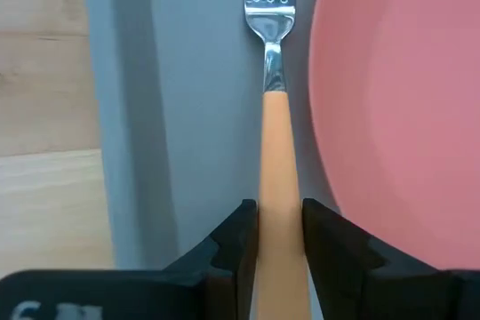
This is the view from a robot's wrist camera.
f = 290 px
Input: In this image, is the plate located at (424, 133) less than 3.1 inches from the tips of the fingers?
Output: no
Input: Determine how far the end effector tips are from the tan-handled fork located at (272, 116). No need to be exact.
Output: Close to 4 centimetres.
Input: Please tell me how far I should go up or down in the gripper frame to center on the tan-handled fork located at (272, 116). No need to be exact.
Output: Move 3 centimetres up.
